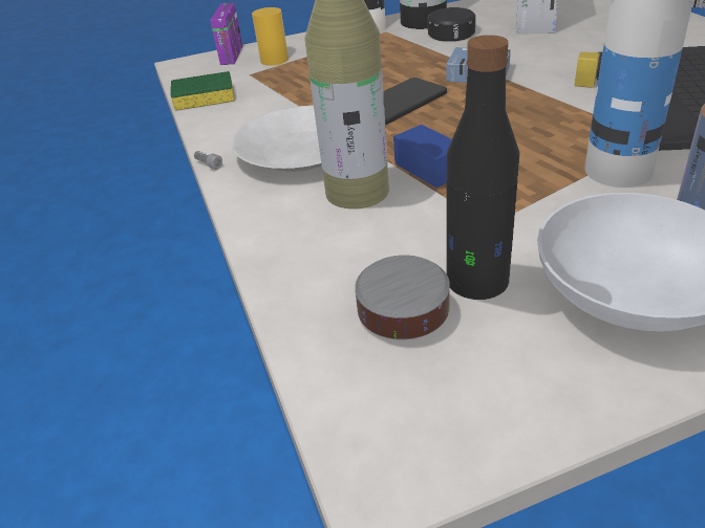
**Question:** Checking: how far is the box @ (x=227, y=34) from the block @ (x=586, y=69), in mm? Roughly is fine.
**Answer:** Approximately 588 millimetres

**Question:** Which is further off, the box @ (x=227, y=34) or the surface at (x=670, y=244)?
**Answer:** The box @ (x=227, y=34)

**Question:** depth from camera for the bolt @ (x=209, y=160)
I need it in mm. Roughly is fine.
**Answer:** Approximately 823 millimetres

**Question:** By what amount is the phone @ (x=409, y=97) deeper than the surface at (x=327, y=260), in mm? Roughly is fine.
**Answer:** Approximately 273 millimetres

